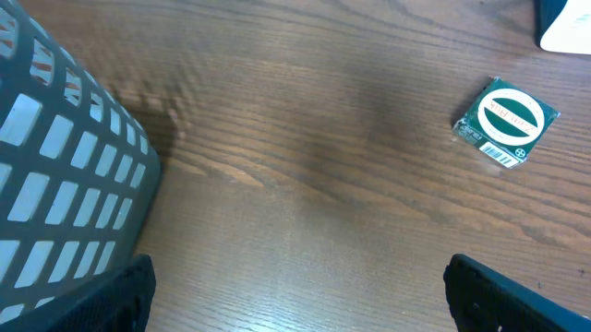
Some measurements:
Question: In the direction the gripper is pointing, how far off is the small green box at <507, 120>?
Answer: It's 194 millimeters.

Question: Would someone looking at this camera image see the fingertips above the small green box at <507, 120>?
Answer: No.

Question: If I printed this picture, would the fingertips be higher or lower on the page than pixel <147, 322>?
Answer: The fingertips are higher in the picture.

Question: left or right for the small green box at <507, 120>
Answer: My answer: right.

